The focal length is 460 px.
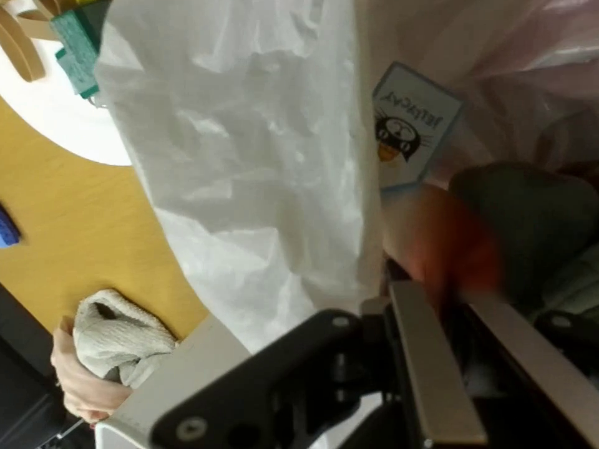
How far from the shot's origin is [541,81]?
194 millimetres

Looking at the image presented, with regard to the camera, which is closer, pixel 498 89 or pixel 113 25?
pixel 113 25

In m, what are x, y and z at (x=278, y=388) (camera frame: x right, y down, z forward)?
(-0.004, 0.033, 0.094)

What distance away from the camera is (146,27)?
15.9 centimetres

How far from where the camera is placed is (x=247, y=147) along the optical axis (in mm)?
159

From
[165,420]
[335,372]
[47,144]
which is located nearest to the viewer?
[165,420]

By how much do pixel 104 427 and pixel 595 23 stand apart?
14.13 inches

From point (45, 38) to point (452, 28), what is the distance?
0.27 metres

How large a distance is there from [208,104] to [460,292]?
0.10m

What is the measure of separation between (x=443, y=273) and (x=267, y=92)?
7.9cm

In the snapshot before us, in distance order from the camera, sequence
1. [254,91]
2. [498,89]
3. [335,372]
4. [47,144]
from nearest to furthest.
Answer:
[335,372], [254,91], [498,89], [47,144]

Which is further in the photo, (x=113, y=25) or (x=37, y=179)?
(x=37, y=179)

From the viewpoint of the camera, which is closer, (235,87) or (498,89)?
(235,87)

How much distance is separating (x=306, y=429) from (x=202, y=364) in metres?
0.27

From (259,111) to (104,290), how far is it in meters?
0.47

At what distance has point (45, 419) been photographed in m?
1.37

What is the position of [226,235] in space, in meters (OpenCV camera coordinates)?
(-0.027, 0.004, 0.171)

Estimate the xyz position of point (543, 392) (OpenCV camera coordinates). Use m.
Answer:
(0.046, 0.032, 0.082)

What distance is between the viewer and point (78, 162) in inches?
17.07

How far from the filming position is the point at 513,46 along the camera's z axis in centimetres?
19.2

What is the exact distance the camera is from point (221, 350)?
36.9 cm

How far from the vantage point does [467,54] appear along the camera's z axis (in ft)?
0.66

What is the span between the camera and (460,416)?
0.07 meters
